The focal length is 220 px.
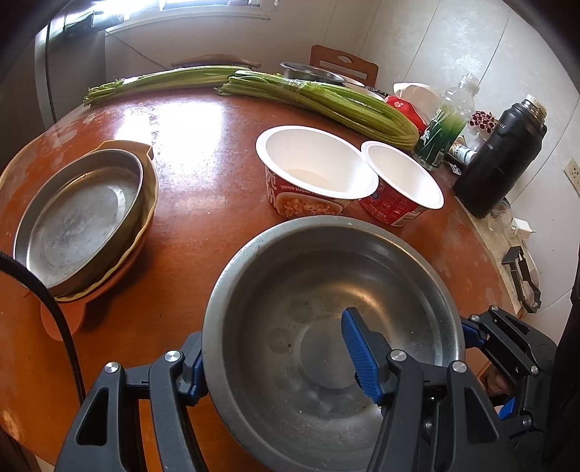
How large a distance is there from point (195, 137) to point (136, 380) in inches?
10.99

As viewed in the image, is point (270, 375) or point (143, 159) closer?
point (270, 375)

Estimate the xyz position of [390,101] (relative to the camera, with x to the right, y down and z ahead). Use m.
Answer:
(0.225, -0.331, 0.364)

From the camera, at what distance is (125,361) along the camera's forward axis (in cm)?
10.3

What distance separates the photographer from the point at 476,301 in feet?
0.668

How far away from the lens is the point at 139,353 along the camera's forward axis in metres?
0.110

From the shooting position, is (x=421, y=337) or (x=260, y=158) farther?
(x=260, y=158)

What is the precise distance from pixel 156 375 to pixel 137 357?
7.3cm

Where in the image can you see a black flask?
[504,156]

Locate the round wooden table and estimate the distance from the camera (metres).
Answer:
[203,182], 0.202 metres

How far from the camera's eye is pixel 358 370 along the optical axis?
0.088 m

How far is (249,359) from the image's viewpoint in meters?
0.106

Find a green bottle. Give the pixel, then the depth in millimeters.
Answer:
[446,127], 281 millimeters

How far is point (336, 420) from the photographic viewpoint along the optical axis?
0.321 feet

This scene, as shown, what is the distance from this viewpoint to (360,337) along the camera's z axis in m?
0.091

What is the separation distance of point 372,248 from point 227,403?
11.9 cm

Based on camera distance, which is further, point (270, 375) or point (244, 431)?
point (270, 375)

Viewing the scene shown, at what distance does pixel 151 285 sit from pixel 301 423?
13.2 centimetres

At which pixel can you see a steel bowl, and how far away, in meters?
[326,287], 0.142 meters

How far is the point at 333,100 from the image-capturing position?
1.052ft

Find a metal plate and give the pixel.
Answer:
[80,214]

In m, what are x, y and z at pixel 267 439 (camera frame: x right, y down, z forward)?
(-0.008, 0.073, 0.065)
